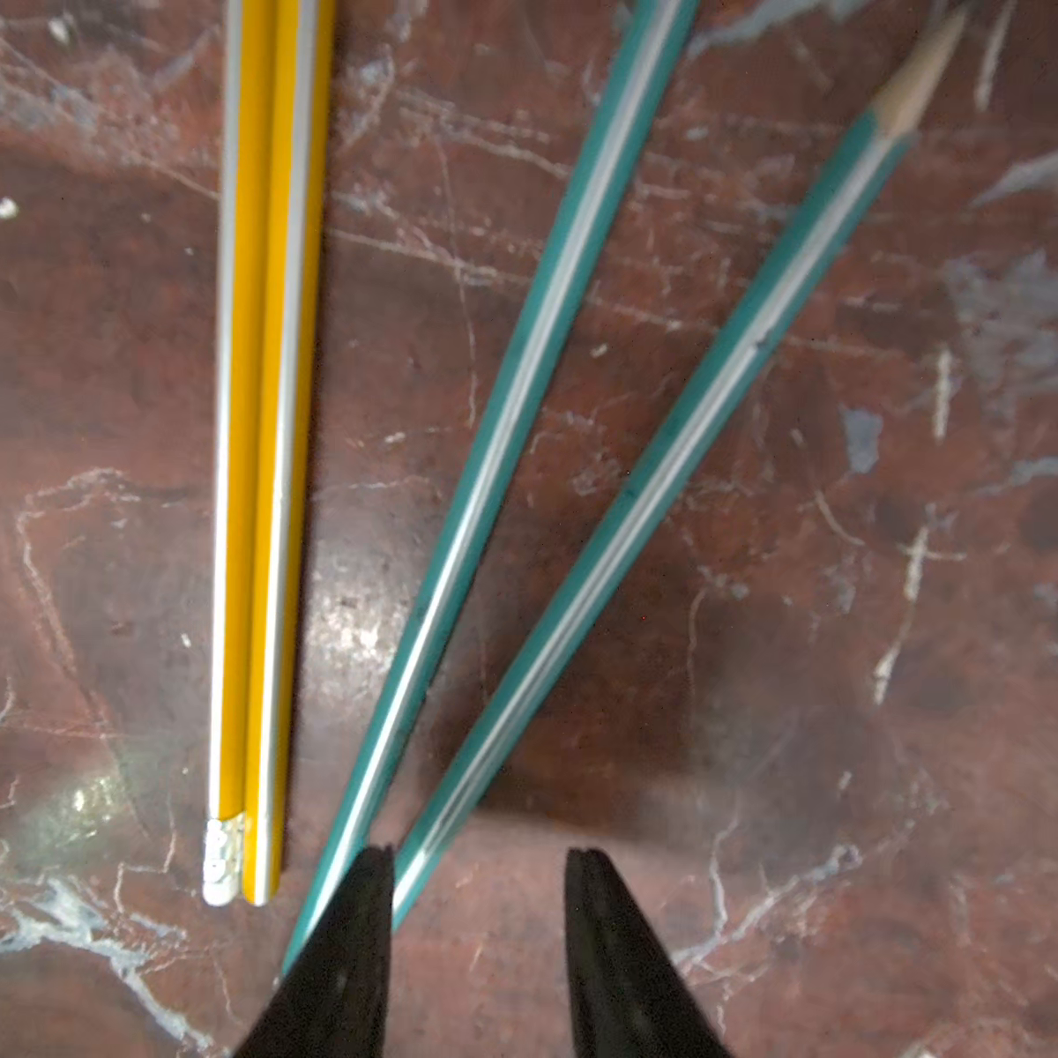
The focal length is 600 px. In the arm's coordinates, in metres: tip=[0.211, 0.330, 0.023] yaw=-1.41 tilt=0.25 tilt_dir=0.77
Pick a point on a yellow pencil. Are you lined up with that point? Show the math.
Yellow pencil: at (264, 809)
Going straight down, the gripper lands at: (493, 802)
Error right in the picture ≈ -0.043 m
Error up in the picture ≈ -0.002 m
Picture right, in the arm's axes = (cos(yaw), sin(yaw)) = (cos(-1.41), sin(-1.41)) = (0.160, -0.987)
Picture up, in the arm's axes = (-sin(yaw), cos(yaw)) = (0.987, 0.160)
Move = error right × picture right + error up × picture up = -0.043 × (0.160, -0.987) + (-0.002) × (0.987, 0.160) = (-0.009, 0.042) m
Target = tip + move = (0.211, 0.330) + (-0.009, 0.042) = (0.202, 0.372) m
Distance to move = √((-0.009)² + 0.042²) = 0.043 m
Lined up (within 0.02 m)? 0.043 ≥ 0.02, so no
